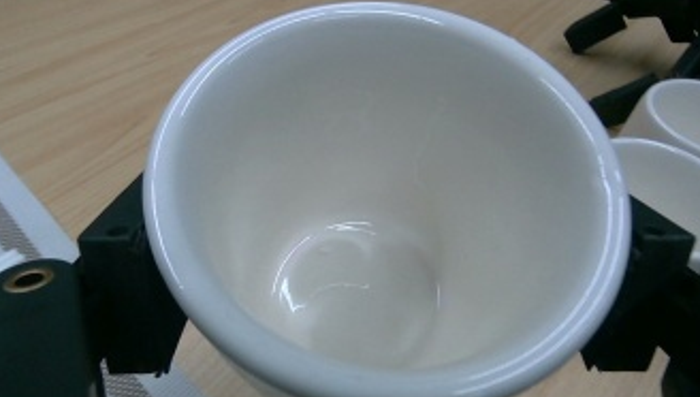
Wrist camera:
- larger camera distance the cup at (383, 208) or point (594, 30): Point (594, 30)
